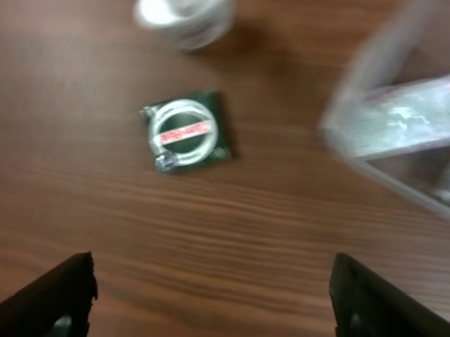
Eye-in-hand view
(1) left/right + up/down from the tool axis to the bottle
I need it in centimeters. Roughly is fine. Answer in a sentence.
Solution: For a straight-on approach to the bottle, shift the end effector 2 centimeters left and 6 centimeters up.
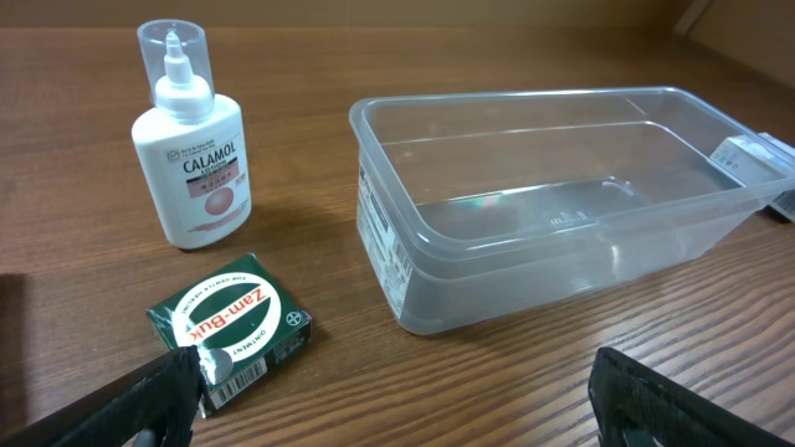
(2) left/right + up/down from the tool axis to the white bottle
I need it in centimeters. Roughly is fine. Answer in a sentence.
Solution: For a straight-on approach to the white bottle, shift the end effector 11 centimeters left and 2 centimeters up.
